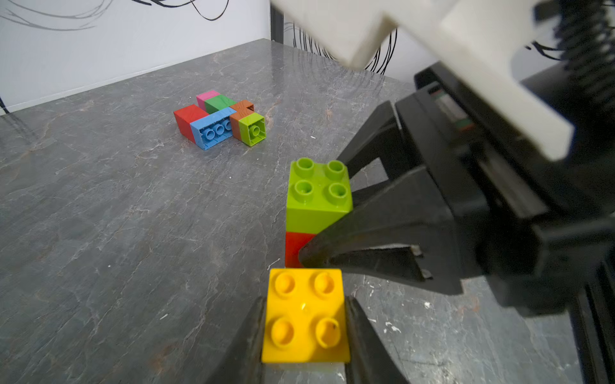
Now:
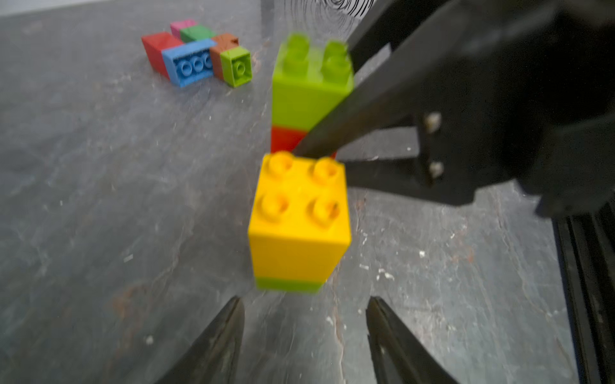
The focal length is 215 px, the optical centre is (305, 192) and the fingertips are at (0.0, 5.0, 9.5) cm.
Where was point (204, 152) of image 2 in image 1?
[225, 211]
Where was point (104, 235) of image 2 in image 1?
[143, 295]
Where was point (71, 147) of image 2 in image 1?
[116, 213]
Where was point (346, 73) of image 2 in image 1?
[344, 197]
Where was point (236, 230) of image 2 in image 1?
[255, 286]
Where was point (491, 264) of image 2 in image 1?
[497, 314]
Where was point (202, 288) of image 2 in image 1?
[225, 344]
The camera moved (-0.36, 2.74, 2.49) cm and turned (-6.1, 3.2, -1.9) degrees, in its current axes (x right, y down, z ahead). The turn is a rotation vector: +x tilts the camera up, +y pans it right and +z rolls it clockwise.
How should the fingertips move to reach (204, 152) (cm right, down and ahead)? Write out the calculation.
Same point in image 1: (225, 211)
Lens distortion: small, but non-square pixels can throw off triangulation
Depth by eye: about 20.7 cm
Right of the camera: about -9.8 cm
Down from the camera: about -3.6 cm
From the fingertips = (right, down, depth) - fingertips = (-9.8, -3.6, 20.7) - (0.0, 5.0, 9.5) = (-9.8, -8.6, 11.2) cm
Between the fingers? no
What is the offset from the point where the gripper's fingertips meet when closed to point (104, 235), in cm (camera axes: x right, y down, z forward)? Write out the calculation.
Same point in image 1: (143, 295)
Lens distortion: small, but non-square pixels can throw off triangulation
Depth by eye: about 15.0 cm
Right of the camera: about -14.1 cm
Down from the camera: about 2.8 cm
From the fingertips = (right, down, depth) - fingertips = (-14.1, 2.8, 15.0) - (0.0, 5.0, 9.5) = (-14.1, -2.2, 5.5) cm
Between the fingers? no
